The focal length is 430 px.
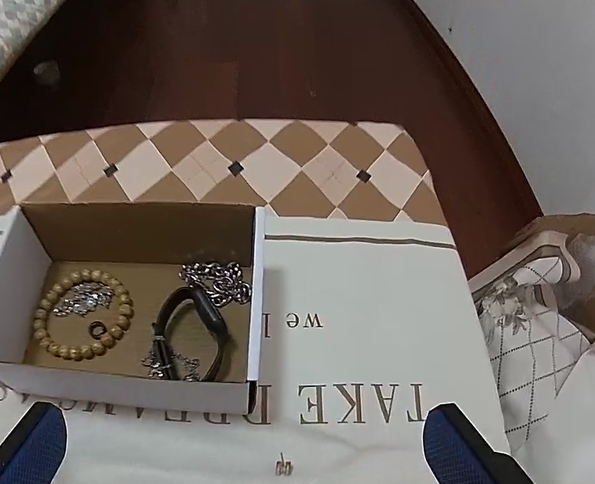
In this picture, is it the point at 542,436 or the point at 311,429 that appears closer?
the point at 311,429

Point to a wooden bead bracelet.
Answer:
[82, 322]

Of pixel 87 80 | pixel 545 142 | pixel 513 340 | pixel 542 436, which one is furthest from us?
pixel 87 80

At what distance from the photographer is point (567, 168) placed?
0.84 meters

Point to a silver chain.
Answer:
(218, 280)

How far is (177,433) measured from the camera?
0.828ft

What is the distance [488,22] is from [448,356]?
1201 mm

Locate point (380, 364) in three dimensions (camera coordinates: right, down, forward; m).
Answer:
(0.061, 0.086, 0.298)

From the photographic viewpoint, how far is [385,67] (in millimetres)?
1387

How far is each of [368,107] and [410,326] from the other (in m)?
1.03

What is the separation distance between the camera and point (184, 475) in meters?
0.24

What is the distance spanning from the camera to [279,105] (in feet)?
3.88

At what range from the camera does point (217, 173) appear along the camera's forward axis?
0.39 m

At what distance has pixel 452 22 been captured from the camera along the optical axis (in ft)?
4.42

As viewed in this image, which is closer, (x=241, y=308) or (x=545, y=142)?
(x=241, y=308)

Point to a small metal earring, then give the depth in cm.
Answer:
(284, 466), 24.8 cm

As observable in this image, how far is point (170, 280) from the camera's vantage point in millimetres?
318

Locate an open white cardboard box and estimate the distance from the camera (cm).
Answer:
(258, 312), 23.4 cm

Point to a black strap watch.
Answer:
(194, 325)

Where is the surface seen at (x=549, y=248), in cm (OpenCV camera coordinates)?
(41.1, 0.1, 61.5)

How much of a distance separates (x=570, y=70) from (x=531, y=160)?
10.56 inches

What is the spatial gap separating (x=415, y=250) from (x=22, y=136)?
1.16 m
